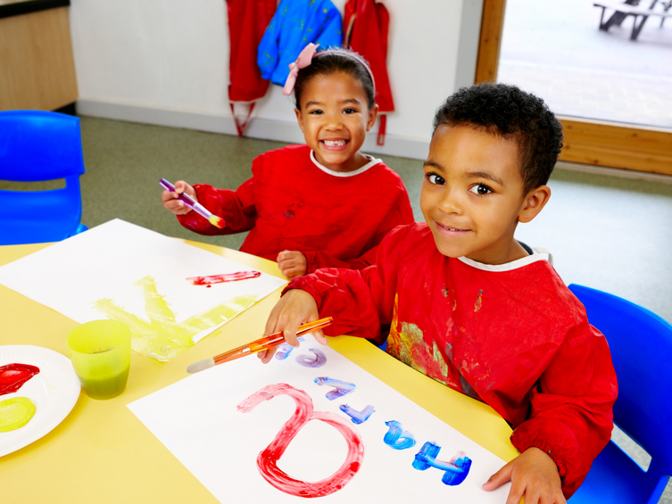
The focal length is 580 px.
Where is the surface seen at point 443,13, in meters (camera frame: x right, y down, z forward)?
(0.54, -1.21, 2.93)

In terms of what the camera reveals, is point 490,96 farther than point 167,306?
No

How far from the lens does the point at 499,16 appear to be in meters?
2.94

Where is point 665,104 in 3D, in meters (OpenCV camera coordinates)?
(1.72, -0.77, 2.99)

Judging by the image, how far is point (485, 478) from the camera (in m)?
0.65

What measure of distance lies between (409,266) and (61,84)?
3.37 meters

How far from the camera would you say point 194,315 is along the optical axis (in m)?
0.92

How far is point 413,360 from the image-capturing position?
3.09ft

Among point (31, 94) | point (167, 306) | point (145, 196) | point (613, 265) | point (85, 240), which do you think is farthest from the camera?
point (31, 94)

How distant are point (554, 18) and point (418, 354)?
2.65 meters

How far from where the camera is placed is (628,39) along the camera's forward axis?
116 inches

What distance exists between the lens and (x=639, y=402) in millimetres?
872

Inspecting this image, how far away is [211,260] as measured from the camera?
1.08 m

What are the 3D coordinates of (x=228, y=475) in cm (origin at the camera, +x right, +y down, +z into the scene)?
(-12, 24, 64)

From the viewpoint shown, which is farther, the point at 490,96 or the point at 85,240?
the point at 85,240

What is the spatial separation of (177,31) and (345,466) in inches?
128

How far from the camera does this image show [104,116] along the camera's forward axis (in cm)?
376

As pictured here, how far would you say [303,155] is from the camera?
1.38m

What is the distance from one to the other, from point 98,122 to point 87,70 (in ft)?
1.10

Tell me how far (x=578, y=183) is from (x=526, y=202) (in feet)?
7.94

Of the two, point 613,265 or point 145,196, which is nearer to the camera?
point 613,265

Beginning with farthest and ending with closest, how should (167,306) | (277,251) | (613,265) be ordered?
(613,265), (277,251), (167,306)

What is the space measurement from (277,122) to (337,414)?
9.46 feet
